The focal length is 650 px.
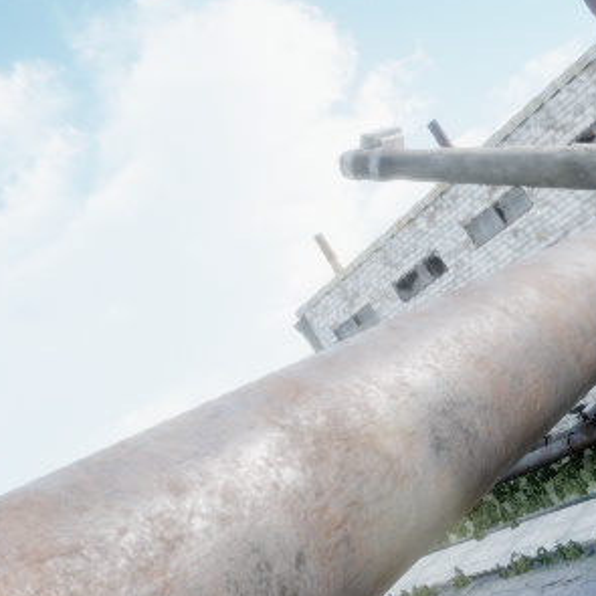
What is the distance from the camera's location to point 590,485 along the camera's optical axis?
1789cm

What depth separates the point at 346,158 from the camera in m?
5.53

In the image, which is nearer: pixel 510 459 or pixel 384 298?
pixel 510 459

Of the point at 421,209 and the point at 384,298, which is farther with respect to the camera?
the point at 384,298

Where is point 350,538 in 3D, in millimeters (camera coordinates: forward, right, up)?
(1204, 106, -460)

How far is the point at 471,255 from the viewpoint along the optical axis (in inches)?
986

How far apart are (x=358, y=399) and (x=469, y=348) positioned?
451mm

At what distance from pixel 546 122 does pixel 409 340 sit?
2270 cm

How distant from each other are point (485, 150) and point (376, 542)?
3.96m

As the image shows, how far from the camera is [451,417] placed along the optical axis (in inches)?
59.1

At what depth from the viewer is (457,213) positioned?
25.1m

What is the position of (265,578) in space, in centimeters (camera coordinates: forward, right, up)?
(106, -5, -47)

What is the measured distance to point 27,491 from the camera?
1094mm

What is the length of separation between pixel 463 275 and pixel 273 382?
2504 cm

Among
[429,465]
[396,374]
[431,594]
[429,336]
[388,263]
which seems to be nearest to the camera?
[429,465]

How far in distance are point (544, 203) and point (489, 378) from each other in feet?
74.7

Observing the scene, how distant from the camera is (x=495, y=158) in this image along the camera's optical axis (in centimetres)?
458

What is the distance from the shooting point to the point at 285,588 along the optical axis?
108 centimetres

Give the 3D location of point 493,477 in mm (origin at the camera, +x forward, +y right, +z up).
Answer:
(1670, 534, -486)

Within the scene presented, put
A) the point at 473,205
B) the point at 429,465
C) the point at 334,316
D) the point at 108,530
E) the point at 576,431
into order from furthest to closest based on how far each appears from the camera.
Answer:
1. the point at 334,316
2. the point at 473,205
3. the point at 576,431
4. the point at 429,465
5. the point at 108,530

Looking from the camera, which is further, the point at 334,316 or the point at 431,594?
the point at 334,316

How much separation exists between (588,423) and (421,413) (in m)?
19.4

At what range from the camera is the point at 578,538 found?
14.7 metres
